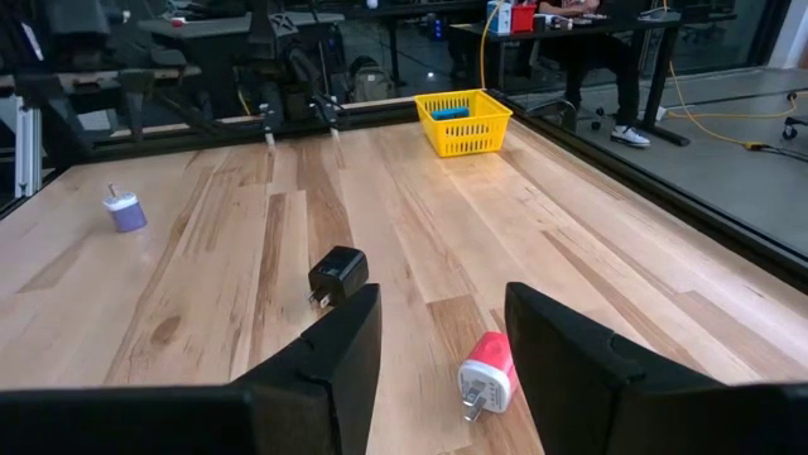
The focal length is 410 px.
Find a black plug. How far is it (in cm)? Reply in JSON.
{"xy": [337, 274], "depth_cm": 30.9}
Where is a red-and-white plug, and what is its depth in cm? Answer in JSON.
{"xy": [486, 372], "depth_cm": 22.1}
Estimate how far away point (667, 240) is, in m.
0.376
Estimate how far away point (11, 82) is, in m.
0.381
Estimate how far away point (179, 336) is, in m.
0.309
